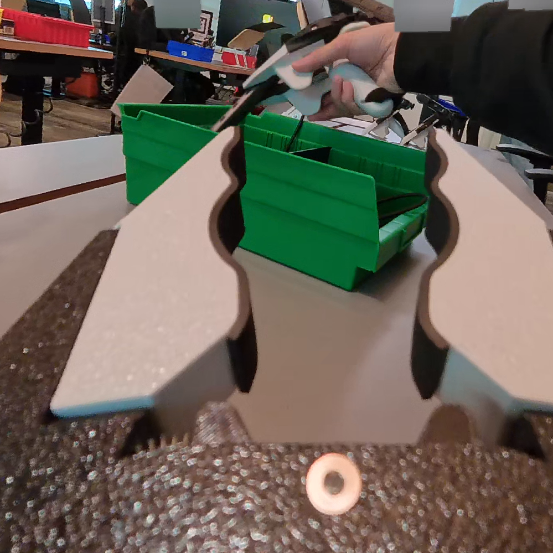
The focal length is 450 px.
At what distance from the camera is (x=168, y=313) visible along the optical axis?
8.1 cm

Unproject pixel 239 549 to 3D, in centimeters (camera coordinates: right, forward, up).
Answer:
(-0.3, 5.3, -2.6)

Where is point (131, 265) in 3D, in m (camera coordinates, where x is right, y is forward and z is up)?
(-0.026, 0.089, 0.003)

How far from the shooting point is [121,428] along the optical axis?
6.8 cm

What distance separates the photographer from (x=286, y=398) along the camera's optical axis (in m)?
0.262

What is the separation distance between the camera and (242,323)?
3.06 inches

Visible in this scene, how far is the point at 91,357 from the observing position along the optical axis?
0.250ft

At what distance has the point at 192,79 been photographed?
342.7 cm

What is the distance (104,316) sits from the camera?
0.082 metres

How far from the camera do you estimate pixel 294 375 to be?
0.920ft

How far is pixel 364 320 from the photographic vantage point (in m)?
0.343

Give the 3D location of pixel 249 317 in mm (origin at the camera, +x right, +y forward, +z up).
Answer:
(-4, 80, -6)
